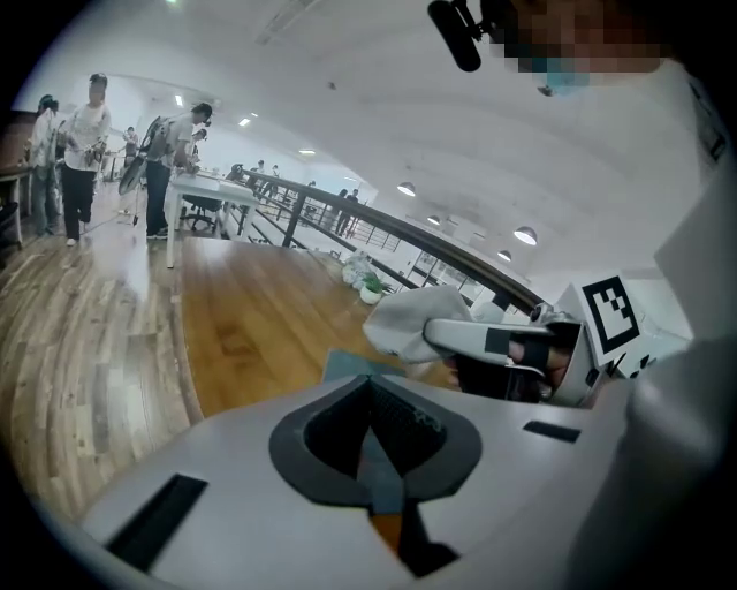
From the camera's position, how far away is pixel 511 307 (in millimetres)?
504

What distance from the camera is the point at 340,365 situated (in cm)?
25.1

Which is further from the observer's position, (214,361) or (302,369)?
(302,369)

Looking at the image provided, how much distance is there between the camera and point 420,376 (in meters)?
0.324

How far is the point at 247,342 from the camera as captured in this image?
219 mm

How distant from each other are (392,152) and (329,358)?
5302 millimetres

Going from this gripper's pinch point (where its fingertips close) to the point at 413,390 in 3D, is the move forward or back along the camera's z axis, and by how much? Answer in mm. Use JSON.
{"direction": "back", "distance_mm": 25}

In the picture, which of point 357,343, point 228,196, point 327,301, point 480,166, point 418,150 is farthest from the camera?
point 418,150

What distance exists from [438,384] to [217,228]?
125.18 inches

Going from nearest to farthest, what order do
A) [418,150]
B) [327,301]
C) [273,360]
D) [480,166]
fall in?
[273,360] < [327,301] < [480,166] < [418,150]

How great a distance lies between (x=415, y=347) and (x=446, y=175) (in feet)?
16.272

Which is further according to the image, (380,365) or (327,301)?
(327,301)

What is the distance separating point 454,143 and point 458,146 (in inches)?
4.53

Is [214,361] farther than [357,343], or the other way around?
[357,343]

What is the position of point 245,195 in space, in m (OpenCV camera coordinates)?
(-1.066, -0.854, 1.236)

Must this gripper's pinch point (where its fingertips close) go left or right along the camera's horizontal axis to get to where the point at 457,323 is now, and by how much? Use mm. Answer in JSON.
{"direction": "right", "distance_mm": 73}

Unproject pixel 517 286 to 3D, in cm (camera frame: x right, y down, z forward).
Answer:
(50.7, -1.9, 48.0)

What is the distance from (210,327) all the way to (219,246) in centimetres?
34.6

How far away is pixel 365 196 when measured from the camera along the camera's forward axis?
499.2 centimetres

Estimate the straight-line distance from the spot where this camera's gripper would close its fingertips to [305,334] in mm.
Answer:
218

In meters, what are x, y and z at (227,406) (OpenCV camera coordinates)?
(-0.148, 0.121, 0.135)

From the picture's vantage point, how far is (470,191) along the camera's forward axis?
3636mm

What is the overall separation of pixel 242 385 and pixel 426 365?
1.141 feet

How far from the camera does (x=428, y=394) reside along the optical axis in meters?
0.078

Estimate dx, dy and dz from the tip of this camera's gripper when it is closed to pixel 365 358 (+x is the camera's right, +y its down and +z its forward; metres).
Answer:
(-0.010, 0.061, 0.177)

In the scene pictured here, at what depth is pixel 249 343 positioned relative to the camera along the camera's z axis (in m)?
0.219

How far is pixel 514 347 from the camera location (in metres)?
0.107
